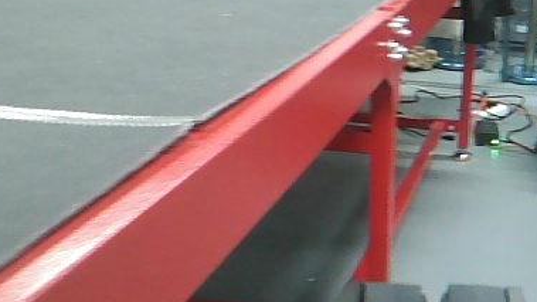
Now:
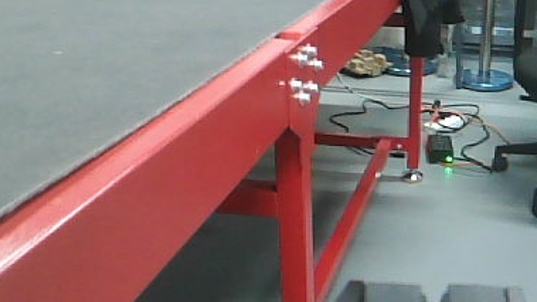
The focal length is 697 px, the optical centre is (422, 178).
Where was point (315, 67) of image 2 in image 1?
[405, 35]
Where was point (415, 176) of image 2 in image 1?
[464, 155]
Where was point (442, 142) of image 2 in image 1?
[489, 127]
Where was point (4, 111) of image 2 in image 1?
[213, 47]
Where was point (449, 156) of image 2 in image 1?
[496, 139]
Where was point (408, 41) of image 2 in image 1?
[466, 30]
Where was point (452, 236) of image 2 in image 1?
[499, 205]
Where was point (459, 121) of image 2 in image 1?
[505, 110]
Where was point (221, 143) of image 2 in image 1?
[349, 79]
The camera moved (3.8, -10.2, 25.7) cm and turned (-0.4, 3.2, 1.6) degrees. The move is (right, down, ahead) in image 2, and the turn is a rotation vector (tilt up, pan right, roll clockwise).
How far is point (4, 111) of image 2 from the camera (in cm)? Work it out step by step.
Same point in image 1: (213, 47)
Lens distortion: small
With the camera's turn undone = (213, 47) rotated by (0.4, -3.2, -1.6) degrees = (166, 46)
Parallax in x = 166 - 4 = 162 px
Pixels from centre = 166 - 422 = -256 px
Depth = (focal length · move right - pixels from centre · move ahead) / parallax = (697 · 3.8 - (-256) · 25.7) / 162 = (2648.6 - (-6579.2)) / 162 = 9227.8 / 162 = 57.0 cm
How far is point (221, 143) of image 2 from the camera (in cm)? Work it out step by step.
Same point in image 1: (349, 79)
Lens distortion: small
With the camera's turn undone = (349, 79) rotated by (0.4, -3.2, -1.6) degrees = (306, 76)
Parallax in x = 306 - 221 = 85 px
Pixels from centre = 306 - 422 = -116 px
Depth = (focal length · move right - pixels from centre · move ahead) / parallax = (697 · 3.8 - (-116) · 25.7) / 85 = (2648.6 - (-2981.2)) / 85 = 5629.8 / 85 = 66.2 cm
